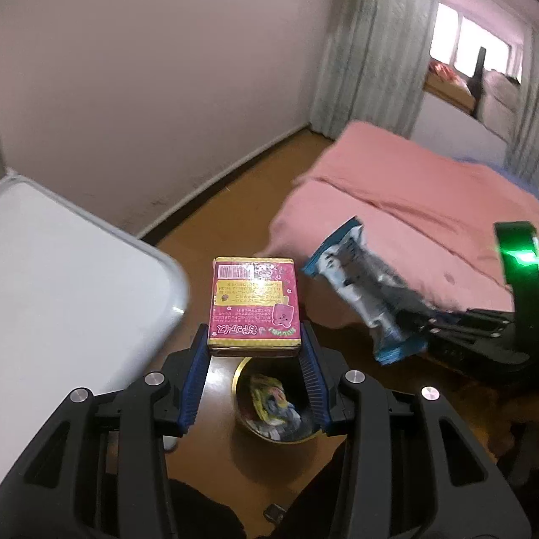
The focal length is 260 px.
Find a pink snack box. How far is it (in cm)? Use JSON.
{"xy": [254, 304], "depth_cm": 12.3}
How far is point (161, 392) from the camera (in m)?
0.072
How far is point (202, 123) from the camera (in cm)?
106.1
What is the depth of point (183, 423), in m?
0.066
